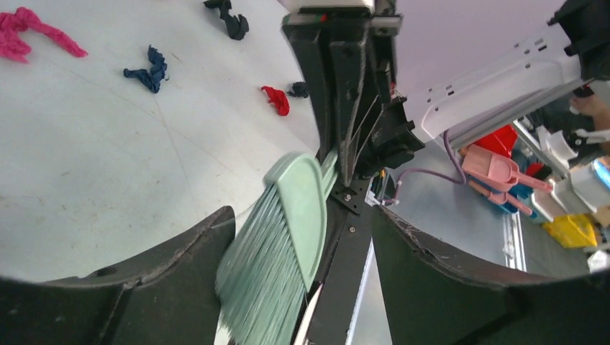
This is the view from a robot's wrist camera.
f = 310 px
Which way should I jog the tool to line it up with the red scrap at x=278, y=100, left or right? left
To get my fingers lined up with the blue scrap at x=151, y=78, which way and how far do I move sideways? left by 0.206 m
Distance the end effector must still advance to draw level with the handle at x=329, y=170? 0.072 m
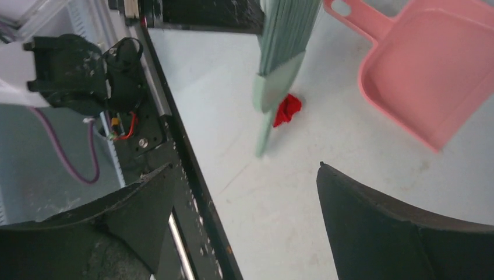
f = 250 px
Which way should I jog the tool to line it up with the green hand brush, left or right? right
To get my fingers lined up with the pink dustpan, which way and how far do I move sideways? right by 0.202 m
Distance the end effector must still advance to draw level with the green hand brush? 0.120 m
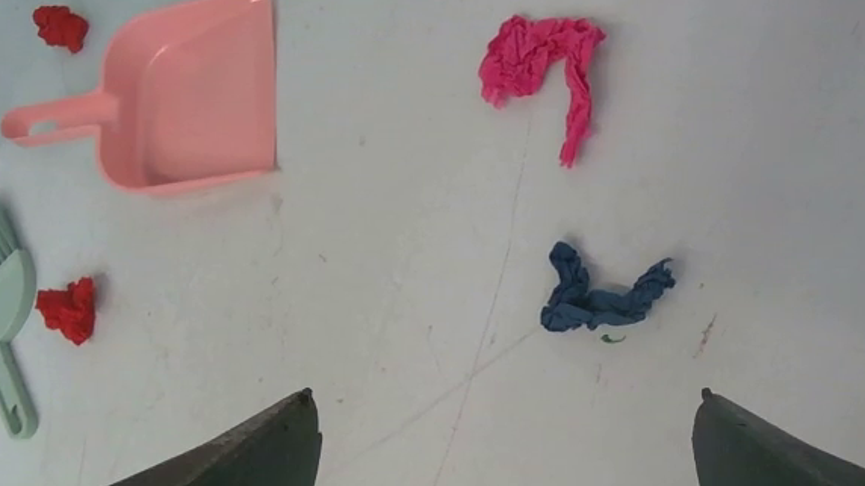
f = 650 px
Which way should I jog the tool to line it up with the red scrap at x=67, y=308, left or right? left
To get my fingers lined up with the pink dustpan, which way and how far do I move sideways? left by 0.238 m
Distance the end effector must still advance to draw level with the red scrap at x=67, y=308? 0.215 m
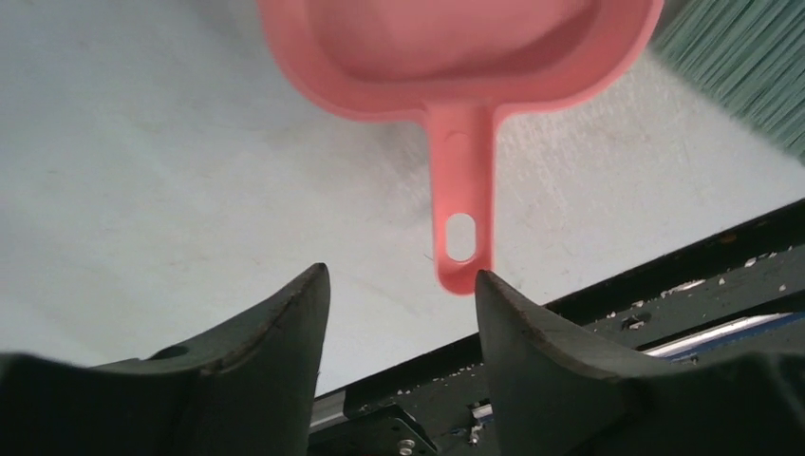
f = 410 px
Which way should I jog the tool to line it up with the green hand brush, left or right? right
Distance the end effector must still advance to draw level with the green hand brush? 0.087 m
